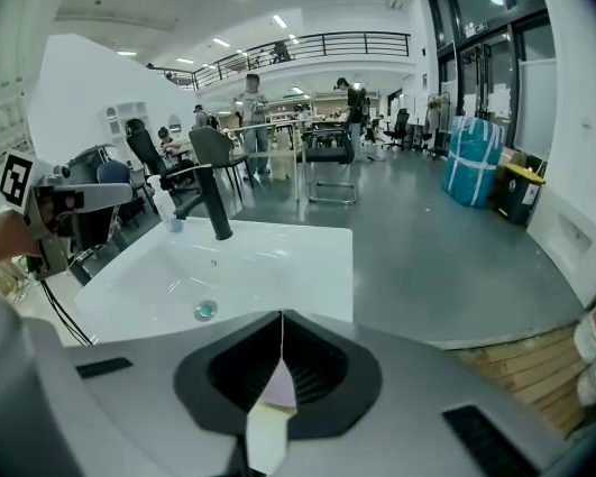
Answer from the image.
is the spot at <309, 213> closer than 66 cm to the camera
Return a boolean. false
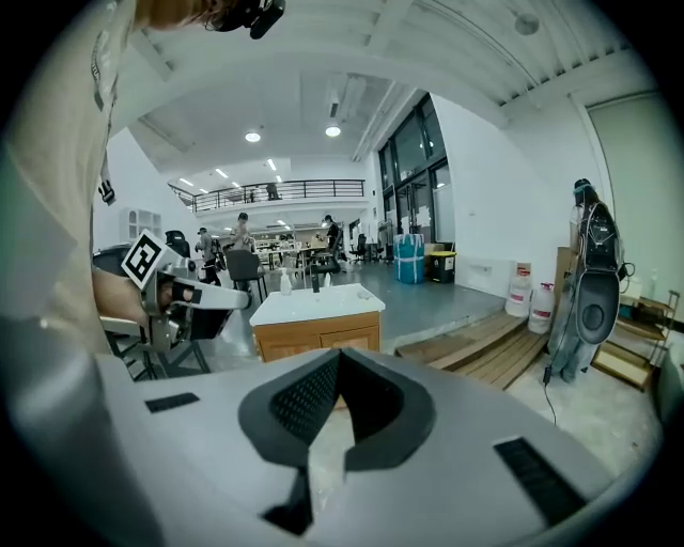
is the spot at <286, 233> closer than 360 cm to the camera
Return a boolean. false
